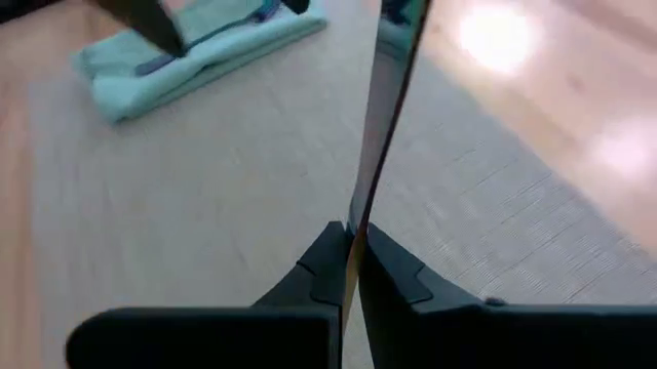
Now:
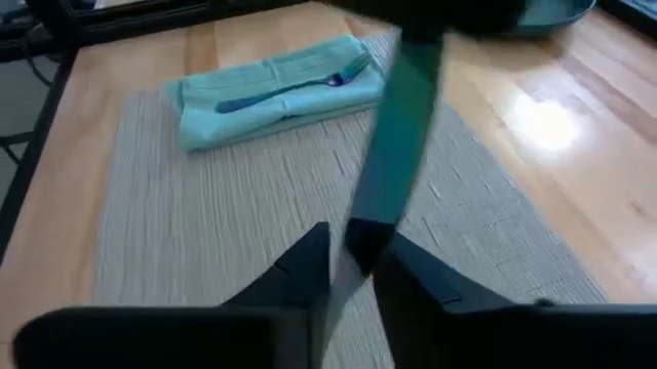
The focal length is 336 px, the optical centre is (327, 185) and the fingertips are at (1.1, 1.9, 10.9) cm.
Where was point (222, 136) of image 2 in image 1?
[145, 100]
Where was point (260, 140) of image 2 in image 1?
[188, 97]
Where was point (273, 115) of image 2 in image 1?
[192, 67]
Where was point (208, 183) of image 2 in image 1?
[143, 152]
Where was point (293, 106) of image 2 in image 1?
[211, 53]
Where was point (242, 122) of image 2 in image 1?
[162, 81]
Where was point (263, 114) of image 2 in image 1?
[181, 68]
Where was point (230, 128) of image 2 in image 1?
[151, 90]
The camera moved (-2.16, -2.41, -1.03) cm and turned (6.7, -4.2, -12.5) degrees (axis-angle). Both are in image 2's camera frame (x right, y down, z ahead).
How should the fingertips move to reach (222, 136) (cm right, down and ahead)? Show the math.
Match in image 1: (145, 100)
Lens distortion: small
Corrected for the turn = (145, 100) rotated by (-6.7, 4.2, 12.5) degrees = (197, 110)
Parallax in y = 110 − 136 = -26 px
Pixels from centre = 110 − 185 = -75 px
Depth = (focal length × move down − pixels from centre × move ahead) / parallax = (336 × (-2.41) − (-75) × (-1.03)) / (-26) = (-809.76 − 77.25) / (-26) = -887.01 / (-26) = 34.1 cm
Right of the camera = (x − centre x) × depth / focal length = (222 − 327) × 34.1 / 336 = -10.7 cm
Down from the camera = (y − centre y) × depth / focal length = (136 − 185) × 34.1 / 336 = -5.0 cm
Offset = (right, down, depth) − fingertips = (-10.7, -5.0, 34.1) − (1.1, 1.9, 10.9) = (-11.8, -6.9, 23.2) cm
If I closed now, would that point be between the fingertips? no
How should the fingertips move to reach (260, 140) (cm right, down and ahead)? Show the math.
Match in image 1: (188, 97)
Lens distortion: small
Corrected for the turn = (188, 97) rotated by (-6.7, 4.2, 12.5) degrees = (236, 116)
Parallax in x = 236 − 260 = -24 px
Pixels from centre = 236 − 327 = -91 px
Depth = (focal length × move right − pixels from centre × move ahead) / parallax = (336 × (-2.16) − (-91) × (-1.03)) / (-24) = (-725.76 − 93.73) / (-24) = -819.49 / (-24) = 34.1 cm
Right of the camera = (x − centre x) × depth / focal length = (260 − 327) × 34.1 / 336 = -6.8 cm
Down from the camera = (y − centre y) × depth / focal length = (140 − 185) × 34.1 / 336 = -4.6 cm
Offset = (right, down, depth) − fingertips = (-6.8, -4.6, 34.1) − (1.1, 1.9, 10.9) = (-7.9, -6.5, 23.2) cm
If I closed now, would that point be between the fingertips? no
